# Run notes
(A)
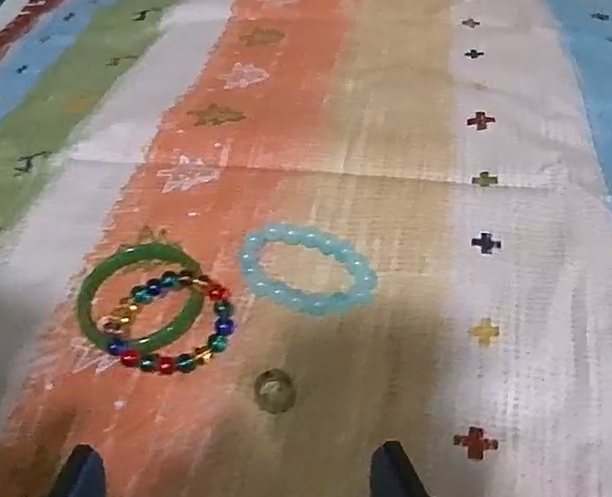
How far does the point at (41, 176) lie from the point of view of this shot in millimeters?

388 mm

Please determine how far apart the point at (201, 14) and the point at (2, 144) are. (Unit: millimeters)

244 mm

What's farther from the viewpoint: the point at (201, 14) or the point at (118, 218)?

the point at (201, 14)

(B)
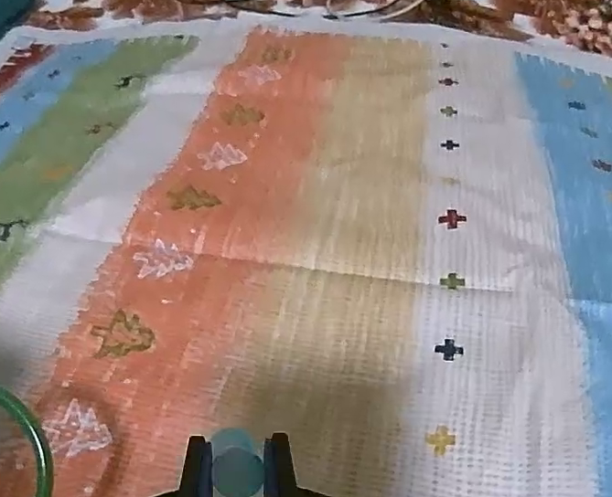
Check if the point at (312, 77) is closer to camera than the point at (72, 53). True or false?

true

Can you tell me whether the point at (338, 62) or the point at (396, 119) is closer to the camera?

the point at (396, 119)

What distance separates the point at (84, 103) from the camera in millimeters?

559 mm

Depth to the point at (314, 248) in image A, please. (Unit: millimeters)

310 mm

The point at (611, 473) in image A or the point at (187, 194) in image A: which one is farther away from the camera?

the point at (187, 194) in image A

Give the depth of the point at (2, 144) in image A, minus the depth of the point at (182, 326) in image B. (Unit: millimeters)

108 mm

